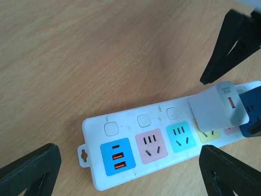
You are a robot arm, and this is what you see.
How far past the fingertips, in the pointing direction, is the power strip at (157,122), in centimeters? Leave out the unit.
9.6

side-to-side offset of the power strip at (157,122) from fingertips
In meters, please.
0.033 to the right

